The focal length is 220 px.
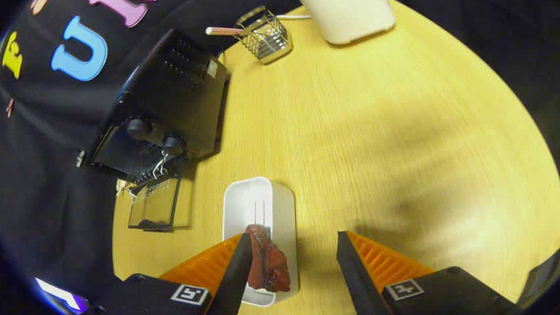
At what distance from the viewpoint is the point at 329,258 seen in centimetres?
20.3

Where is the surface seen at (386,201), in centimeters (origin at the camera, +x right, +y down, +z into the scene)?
(10.5, 5.1, 19.4)

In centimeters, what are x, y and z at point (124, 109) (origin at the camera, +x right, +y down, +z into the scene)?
(-21.9, -7.4, 24.1)

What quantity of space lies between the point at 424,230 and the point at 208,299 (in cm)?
18.9

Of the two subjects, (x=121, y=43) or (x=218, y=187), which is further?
(x=121, y=43)

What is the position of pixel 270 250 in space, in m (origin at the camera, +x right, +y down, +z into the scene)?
(-0.009, 0.099, 0.186)

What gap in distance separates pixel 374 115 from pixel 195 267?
242mm

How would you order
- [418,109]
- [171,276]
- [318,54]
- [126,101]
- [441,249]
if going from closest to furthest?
[171,276] < [441,249] < [418,109] < [126,101] < [318,54]

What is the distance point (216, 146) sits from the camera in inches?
15.03

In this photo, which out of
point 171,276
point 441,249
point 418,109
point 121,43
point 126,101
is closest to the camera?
point 171,276

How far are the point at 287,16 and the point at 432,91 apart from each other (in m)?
0.433

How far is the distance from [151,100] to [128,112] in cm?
4.1

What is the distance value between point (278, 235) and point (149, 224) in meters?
0.296

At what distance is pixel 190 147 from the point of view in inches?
13.19

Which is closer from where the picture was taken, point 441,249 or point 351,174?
point 441,249

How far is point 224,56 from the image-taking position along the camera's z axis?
21.45 inches

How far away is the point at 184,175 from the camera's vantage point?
1.339 feet

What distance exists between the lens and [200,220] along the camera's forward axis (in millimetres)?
333

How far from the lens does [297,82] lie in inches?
12.90

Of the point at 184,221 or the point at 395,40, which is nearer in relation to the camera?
the point at 395,40

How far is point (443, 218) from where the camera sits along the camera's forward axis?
154mm

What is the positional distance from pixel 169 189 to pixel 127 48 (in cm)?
64.8

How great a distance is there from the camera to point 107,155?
41.7 centimetres
